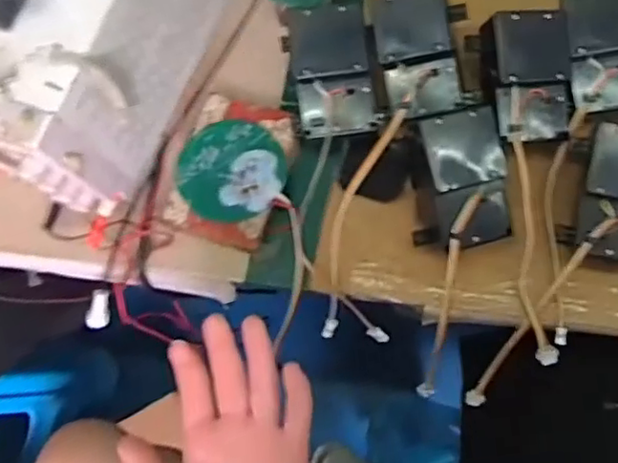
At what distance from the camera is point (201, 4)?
1.776 feet

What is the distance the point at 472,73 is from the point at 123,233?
1.001 feet

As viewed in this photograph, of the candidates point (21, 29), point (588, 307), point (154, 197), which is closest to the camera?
point (21, 29)

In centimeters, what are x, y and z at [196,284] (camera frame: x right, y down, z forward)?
(-8.7, 4.2, 53.9)

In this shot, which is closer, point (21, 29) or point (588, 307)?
point (21, 29)

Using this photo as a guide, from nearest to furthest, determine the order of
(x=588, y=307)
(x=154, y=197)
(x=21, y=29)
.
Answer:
(x=21, y=29), (x=588, y=307), (x=154, y=197)

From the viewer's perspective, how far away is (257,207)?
1.714 feet

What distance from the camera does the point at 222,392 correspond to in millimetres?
423

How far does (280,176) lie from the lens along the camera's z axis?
1.720 feet

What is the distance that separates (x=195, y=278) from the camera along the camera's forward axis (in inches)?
21.02

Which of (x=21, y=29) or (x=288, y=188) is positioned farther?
(x=288, y=188)

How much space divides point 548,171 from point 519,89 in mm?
71

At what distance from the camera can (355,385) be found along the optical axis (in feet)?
4.123

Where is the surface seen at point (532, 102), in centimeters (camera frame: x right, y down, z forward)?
(17.6, -10.1, 47.7)

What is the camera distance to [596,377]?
0.674 metres

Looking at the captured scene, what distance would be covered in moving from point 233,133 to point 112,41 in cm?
12.7

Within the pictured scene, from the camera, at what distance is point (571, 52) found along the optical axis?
481 millimetres

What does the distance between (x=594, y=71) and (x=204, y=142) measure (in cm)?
32.0

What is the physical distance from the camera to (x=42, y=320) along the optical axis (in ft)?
3.009

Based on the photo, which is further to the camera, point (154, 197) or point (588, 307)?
point (154, 197)

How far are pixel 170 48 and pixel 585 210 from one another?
0.346 metres

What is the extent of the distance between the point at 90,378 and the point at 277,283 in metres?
0.844

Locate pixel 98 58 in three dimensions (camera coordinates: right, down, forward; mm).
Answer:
(-130, -111, 428)
